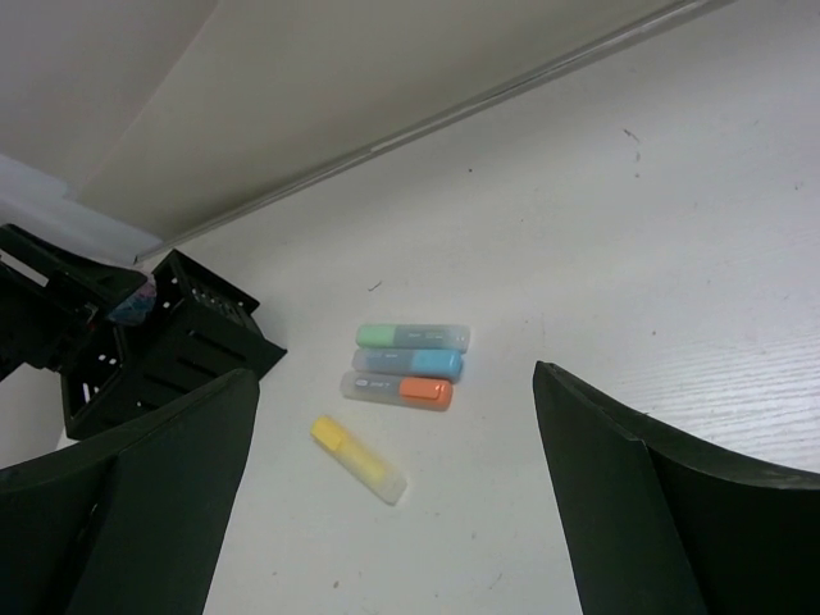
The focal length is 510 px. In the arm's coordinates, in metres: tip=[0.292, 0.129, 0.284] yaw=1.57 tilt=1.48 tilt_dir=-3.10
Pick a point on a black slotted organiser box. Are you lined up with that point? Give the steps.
Black slotted organiser box: pixel (200, 333)
Where the gripper would land if lowered straight down: (604, 528)
Error right in the picture ≈ -0.322 m
Error up in the picture ≈ 0.196 m
Picture right, in the arm's axes = (cos(yaw), sin(yaw)) = (cos(1.57), sin(1.57)) = (0.001, 1.000)
Picture up, in the arm's axes = (-sin(yaw), cos(yaw)) = (-1.000, 0.001)
Move = error right × picture right + error up × picture up = -0.322 × (0.001, 1.000) + 0.196 × (-1.000, 0.001) = (-0.196, -0.322) m
New position = tip + move = (0.292, 0.129) + (-0.196, -0.322) = (0.096, -0.193) m
Length of the move = √((-0.196)² + (-0.322)²) = 0.377 m
Lined up (within 0.02 m)? 0.377 ≥ 0.02, so no
